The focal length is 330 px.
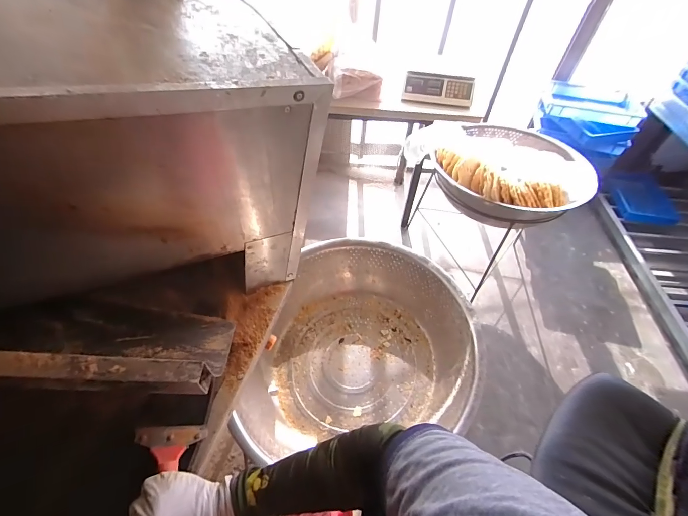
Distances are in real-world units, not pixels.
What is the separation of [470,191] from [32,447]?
4.630ft

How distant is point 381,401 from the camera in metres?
0.93

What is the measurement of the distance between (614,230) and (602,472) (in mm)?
2205

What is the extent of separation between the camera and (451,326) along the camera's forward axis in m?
0.93

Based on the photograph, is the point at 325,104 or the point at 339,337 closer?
the point at 325,104

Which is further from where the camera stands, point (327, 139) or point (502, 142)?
point (327, 139)

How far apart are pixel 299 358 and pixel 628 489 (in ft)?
2.63

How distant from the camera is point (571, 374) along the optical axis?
1553 millimetres

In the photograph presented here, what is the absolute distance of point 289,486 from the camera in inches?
15.37

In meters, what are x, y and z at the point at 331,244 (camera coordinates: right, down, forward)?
(-0.041, -0.042, 1.056)

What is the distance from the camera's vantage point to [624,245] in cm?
217.5

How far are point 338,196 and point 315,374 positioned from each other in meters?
1.53

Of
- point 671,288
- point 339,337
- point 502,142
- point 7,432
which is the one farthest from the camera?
point 671,288

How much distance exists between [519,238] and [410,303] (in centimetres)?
144.1

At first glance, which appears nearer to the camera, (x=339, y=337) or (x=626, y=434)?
(x=626, y=434)

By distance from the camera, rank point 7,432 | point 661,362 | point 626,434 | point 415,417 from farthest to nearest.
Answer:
point 661,362
point 415,417
point 626,434
point 7,432

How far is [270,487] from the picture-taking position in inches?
15.61

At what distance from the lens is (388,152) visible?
7.716ft

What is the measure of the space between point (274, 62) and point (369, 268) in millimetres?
747

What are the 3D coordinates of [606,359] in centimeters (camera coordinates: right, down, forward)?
(127.3, 49.2, 160.7)

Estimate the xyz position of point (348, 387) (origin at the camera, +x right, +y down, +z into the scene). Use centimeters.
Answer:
(1.4, 37.4, 95.7)

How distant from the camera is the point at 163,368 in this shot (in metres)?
0.36

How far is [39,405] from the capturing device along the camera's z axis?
53.5 cm
